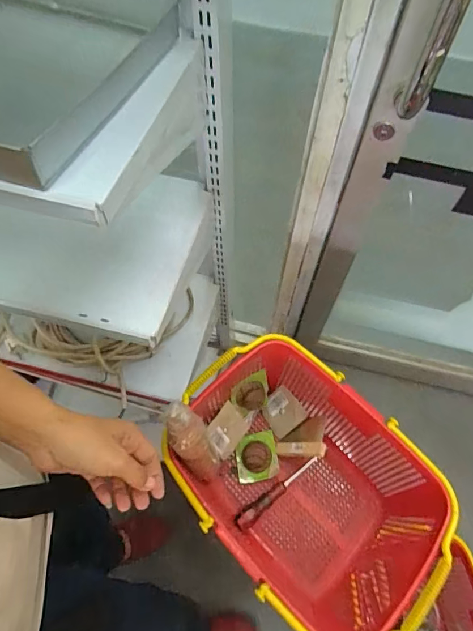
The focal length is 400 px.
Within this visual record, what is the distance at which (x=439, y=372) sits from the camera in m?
1.325

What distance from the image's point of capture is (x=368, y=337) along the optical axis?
1259mm

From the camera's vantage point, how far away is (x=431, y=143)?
610 mm

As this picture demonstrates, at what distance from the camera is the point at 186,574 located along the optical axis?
1.080m

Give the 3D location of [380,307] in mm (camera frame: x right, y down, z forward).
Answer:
(398, -26, 1098)

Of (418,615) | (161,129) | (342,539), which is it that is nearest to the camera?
(161,129)

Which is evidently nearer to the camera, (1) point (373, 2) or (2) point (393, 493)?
(1) point (373, 2)

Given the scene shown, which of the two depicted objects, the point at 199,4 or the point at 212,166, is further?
the point at 212,166

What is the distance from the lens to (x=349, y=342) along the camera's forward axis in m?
1.304

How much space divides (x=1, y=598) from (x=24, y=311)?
1.040 ft

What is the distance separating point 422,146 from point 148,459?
603 millimetres

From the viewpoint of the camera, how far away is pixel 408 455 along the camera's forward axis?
65.1 centimetres

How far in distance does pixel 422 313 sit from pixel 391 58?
0.701 meters

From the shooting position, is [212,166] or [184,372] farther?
[184,372]

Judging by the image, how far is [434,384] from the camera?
1378mm

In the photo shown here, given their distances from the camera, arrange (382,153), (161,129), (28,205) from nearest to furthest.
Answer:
(28,205) → (161,129) → (382,153)

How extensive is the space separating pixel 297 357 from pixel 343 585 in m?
0.403

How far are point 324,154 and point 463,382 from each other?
1.028m

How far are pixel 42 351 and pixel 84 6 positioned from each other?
1.812ft

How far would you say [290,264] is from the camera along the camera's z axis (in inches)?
37.54

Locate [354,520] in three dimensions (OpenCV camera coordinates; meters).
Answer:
(0.223, 0.380, 0.789)

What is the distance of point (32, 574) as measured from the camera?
40.8 centimetres

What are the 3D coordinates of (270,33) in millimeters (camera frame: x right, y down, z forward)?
(162, -1343, 1782)
